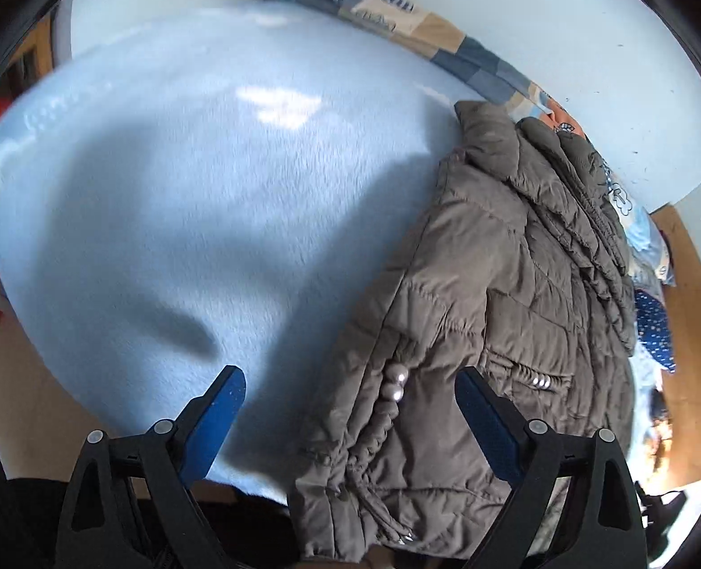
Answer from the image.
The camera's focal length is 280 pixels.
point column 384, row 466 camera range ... 5 inches
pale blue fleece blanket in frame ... Yes
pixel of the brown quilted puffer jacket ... column 486, row 332
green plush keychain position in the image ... No green plush keychain visible
